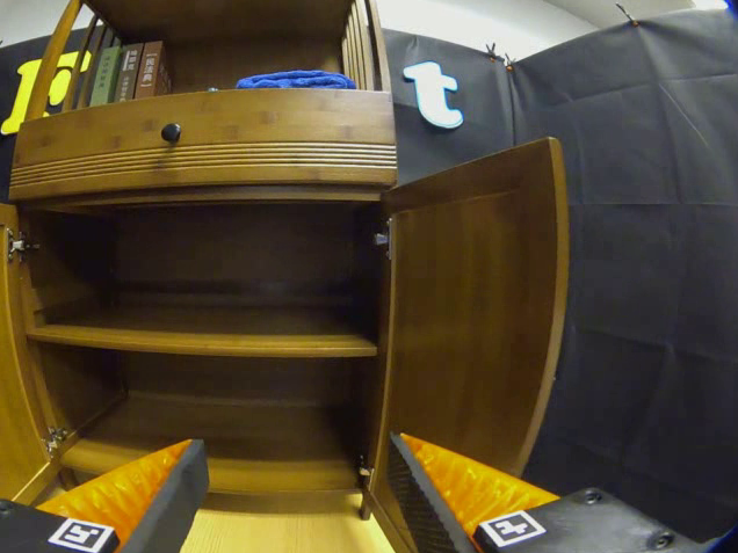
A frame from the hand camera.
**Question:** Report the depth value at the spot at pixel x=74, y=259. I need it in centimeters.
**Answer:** about 53.4 cm

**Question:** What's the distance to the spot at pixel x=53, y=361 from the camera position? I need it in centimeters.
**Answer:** about 44.5 cm

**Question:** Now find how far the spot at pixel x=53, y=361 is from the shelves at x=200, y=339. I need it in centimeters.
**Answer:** about 29.3 cm

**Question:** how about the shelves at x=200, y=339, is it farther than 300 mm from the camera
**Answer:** yes

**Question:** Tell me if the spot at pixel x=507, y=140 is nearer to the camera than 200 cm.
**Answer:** yes

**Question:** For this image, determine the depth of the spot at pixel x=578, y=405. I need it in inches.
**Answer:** about 37.0 in

